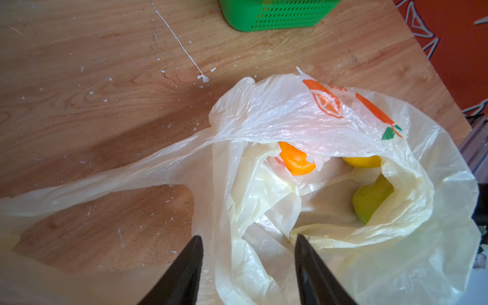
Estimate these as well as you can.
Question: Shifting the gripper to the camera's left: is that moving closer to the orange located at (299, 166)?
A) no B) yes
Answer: A

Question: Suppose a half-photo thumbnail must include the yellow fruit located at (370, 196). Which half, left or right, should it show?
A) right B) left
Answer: A

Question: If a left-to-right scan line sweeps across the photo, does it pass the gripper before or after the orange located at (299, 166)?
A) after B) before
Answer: B

